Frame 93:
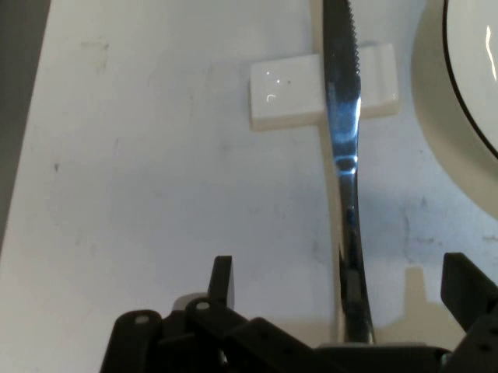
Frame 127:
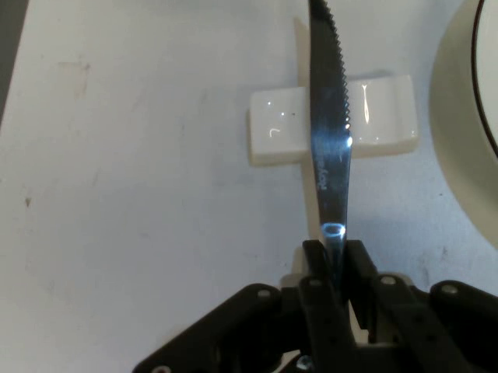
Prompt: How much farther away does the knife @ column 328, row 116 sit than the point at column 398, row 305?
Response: Approximately 62 mm.

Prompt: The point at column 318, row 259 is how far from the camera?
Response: 160 mm.

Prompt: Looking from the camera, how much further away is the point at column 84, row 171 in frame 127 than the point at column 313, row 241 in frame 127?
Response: That's about 70 mm.

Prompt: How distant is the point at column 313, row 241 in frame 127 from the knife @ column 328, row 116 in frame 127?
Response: Straight line: 48 mm.

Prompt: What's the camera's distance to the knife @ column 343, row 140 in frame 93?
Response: The camera is 239 mm from the knife @ column 343, row 140 in frame 93.

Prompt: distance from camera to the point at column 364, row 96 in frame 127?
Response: Roughly 210 mm from the viewpoint.

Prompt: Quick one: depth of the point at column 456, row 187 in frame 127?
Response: Around 213 mm.

